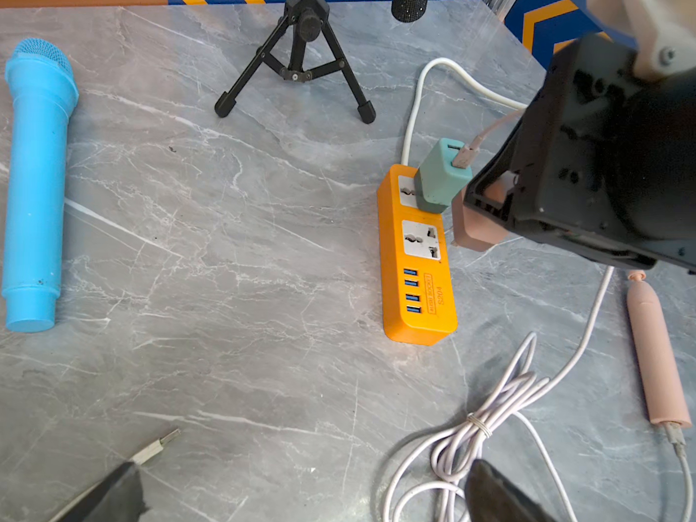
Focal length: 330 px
Determine the axial distance between the fingertips and the pink toothbrush at (656, 354). (in mm) Digits only. -> 189
What side-to-side motion aligns the claw with the pink toothbrush at (656, 354) in mm? Digits only. Positive means right. -> 327
